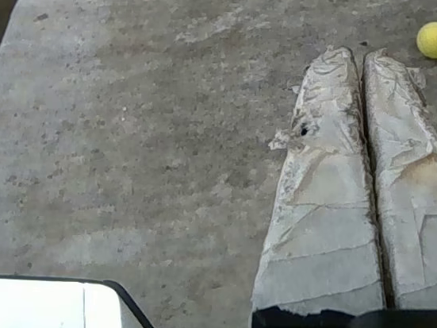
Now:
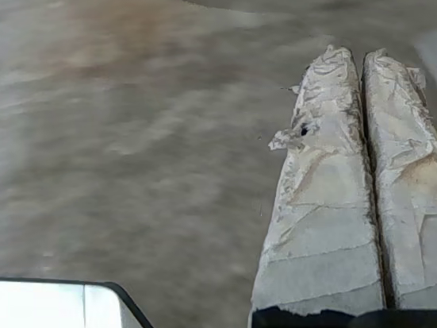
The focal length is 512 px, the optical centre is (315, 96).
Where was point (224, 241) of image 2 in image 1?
[270, 110]
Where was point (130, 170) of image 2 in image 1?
[194, 53]
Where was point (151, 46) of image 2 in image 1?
out of view
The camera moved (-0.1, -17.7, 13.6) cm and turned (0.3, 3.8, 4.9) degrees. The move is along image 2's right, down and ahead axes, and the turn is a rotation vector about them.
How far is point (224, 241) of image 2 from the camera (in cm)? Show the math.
Same point in image 1: (270, 110)
Lens distortion: small
Corrected for the turn = (270, 110) rotated by (-0.3, -3.8, -4.9) degrees = (237, 118)
Disparity in y = 118 - 241 = -123 px
Pixels from centre = 118 - 96 = 22 px
Depth = (focal length * move down - pixels from centre * move ahead) / disparity = (512 * (-17.7) - 22 * 13.6) / (-123) = (-9062.4 - 299.2) / (-123) = -9361.6 / (-123) = 76.1 cm
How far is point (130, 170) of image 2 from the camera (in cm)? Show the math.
Same point in image 1: (194, 53)
Lens distortion: small
Corrected for the turn = (194, 53) rotated by (-0.3, -3.8, -4.9) degrees = (154, 67)
Disparity in y = 67 - 170 = -103 px
Pixels from centre = 67 - 96 = -29 px
Depth = (focal length * move down - pixels from centre * move ahead) / disparity = (512 * (-17.7) - (-29) * 13.6) / (-103) = (-9062.4 - (-394.4)) / (-103) = -8668 / (-103) = 84.2 cm
